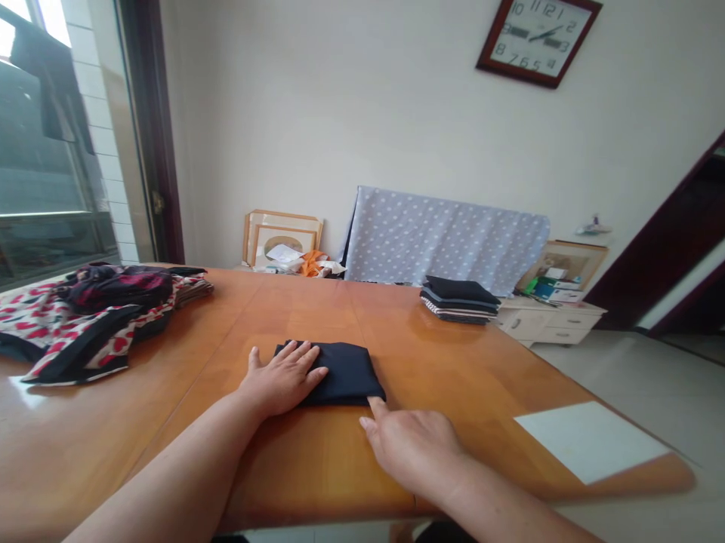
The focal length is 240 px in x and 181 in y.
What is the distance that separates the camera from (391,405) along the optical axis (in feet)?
1.262

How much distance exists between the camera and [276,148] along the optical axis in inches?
57.64

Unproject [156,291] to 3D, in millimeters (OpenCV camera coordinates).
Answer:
(-445, 58, 487)

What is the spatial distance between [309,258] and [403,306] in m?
0.841

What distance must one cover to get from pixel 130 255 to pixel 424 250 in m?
1.765

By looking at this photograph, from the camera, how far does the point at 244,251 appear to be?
1594 millimetres

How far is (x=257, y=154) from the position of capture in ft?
4.833

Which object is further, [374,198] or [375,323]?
[374,198]

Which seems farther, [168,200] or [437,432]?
[168,200]

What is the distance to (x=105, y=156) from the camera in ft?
3.473

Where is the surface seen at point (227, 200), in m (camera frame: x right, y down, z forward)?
(-0.892, -0.620, 1.553)

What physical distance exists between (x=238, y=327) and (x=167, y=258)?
118.9 cm

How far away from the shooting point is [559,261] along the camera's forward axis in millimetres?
2641

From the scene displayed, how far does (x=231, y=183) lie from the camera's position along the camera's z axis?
150.9cm

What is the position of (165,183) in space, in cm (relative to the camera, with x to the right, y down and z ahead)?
(-98.2, -58.2, 115.3)

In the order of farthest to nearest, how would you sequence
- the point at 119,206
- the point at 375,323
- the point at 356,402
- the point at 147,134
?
the point at 119,206, the point at 147,134, the point at 375,323, the point at 356,402

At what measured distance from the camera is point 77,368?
321 millimetres

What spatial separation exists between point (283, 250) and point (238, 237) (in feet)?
1.140

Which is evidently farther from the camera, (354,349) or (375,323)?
(375,323)

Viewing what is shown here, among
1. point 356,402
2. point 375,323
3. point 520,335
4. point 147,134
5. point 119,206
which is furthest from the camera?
point 520,335

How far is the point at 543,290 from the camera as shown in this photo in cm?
205.9

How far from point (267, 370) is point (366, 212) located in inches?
47.46

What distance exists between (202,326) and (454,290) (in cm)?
67.9
